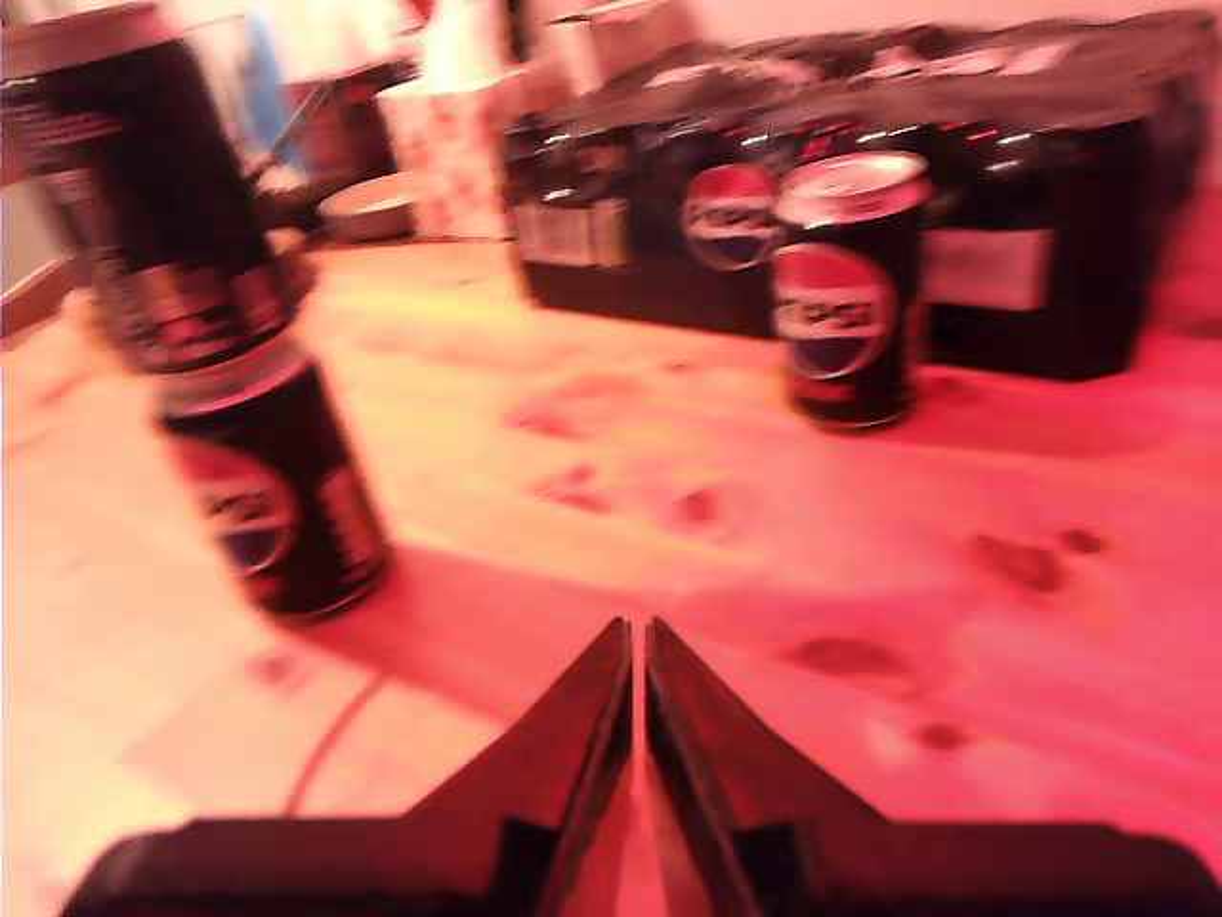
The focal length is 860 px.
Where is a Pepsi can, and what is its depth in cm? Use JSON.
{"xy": [846, 266], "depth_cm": 36.7}
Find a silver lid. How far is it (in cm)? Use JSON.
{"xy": [860, 186], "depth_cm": 36.3}
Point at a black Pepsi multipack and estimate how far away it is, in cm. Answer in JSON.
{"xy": [1058, 132], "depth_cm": 37.3}
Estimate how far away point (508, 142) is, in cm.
55.2
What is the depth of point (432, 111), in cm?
70.9
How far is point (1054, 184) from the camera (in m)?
0.380
